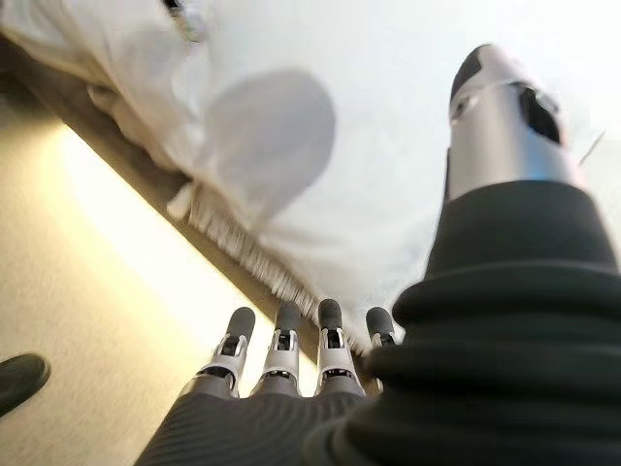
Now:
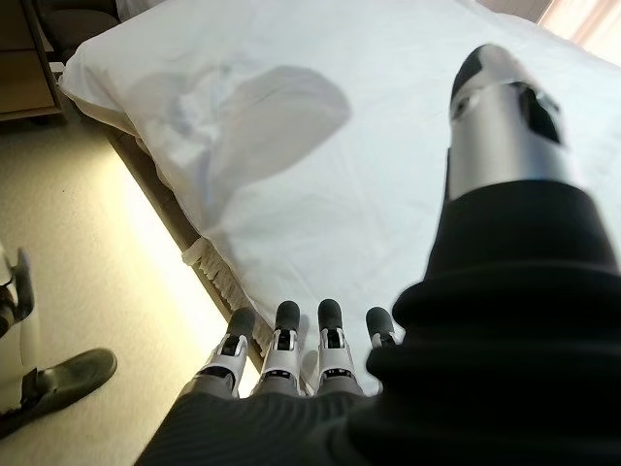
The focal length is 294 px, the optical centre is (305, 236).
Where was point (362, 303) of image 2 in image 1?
[371, 208]
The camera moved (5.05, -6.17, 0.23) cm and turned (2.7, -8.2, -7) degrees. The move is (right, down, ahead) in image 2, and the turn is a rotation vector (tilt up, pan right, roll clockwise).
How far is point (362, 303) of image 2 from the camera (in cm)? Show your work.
Match in image 1: (371, 208)
Lens distortion: small
Without the rotation = (371, 208) rotated by (-2.7, 8.2, 7) degrees = (419, 232)
Disparity in y = 232 − 303 = -71 px
Pixels from centre = 232 − 236 = -4 px
Depth = (focal length × move down − pixels from centre × move ahead) / disparity = (294 × (-6.17) − (-4) × 0.23) / (-71) = (-1813.98 − (-0.92)) / (-71) = -1813.06 / (-71) = 25.5 cm
